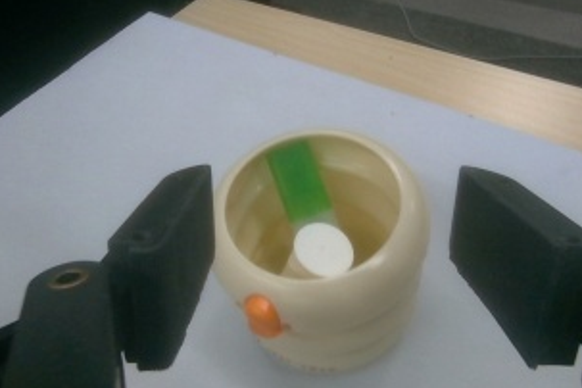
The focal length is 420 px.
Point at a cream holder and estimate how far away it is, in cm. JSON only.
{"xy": [327, 323], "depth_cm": 16.8}
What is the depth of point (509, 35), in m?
1.505
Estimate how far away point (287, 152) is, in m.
0.214
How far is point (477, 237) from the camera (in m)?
0.089
